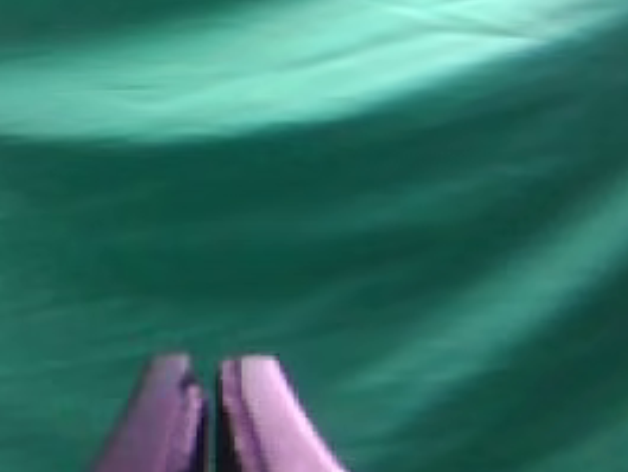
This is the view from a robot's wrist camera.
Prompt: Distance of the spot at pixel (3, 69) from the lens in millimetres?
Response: 719 millimetres

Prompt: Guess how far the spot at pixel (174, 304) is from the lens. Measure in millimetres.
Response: 730 millimetres

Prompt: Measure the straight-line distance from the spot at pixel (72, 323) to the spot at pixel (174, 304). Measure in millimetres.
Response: 69 millimetres

